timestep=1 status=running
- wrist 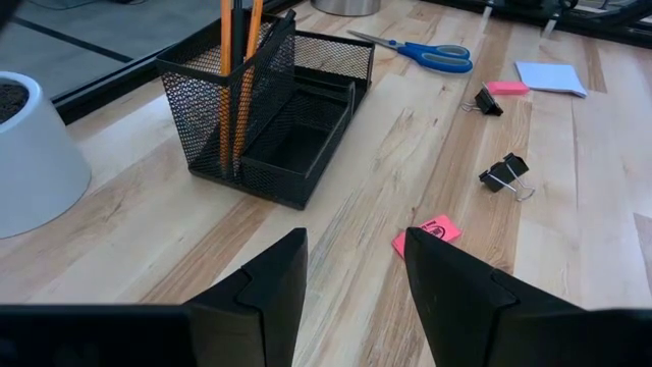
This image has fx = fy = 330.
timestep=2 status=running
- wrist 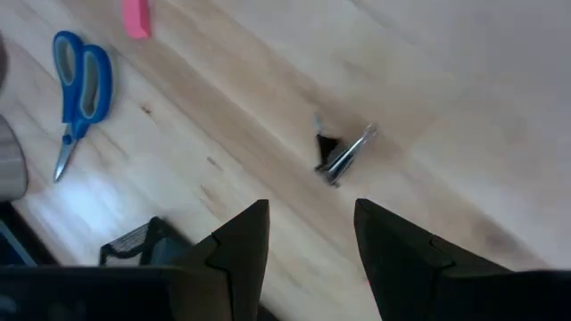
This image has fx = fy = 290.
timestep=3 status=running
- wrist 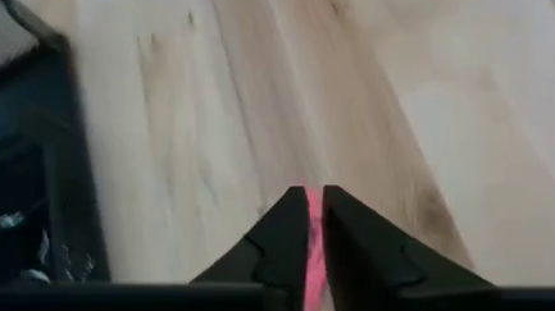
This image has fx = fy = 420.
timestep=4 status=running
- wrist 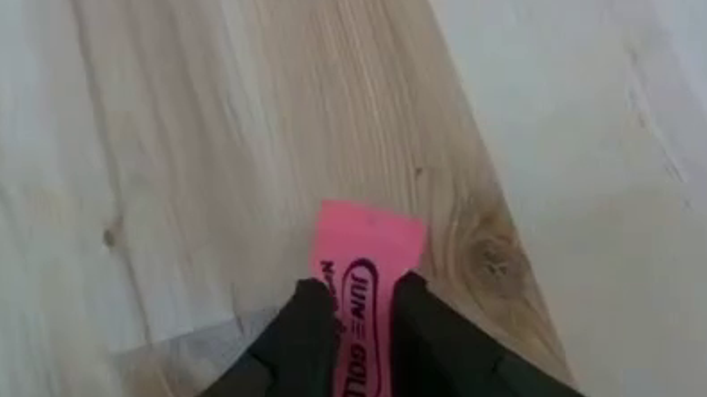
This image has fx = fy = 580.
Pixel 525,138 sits 9.8 centimetres from the camera.
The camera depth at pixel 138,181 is 9.6 centimetres.
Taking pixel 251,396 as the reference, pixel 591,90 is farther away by 3.7 centimetres.
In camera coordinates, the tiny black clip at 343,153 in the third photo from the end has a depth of 14.4 centimetres.
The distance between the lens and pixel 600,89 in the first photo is 42.6 centimetres.
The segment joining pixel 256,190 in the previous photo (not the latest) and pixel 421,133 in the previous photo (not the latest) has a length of 8.2 centimetres.
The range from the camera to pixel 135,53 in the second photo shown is 22.4 centimetres.
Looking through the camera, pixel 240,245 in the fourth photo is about 9.5 centimetres away.
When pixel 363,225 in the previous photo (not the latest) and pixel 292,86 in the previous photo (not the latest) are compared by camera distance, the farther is pixel 292,86 in the previous photo (not the latest).
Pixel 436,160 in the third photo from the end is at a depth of 14.7 centimetres.
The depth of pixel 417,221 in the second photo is 15.9 centimetres.
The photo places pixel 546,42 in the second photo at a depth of 11.7 centimetres.
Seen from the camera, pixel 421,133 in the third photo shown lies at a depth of 19.3 centimetres.
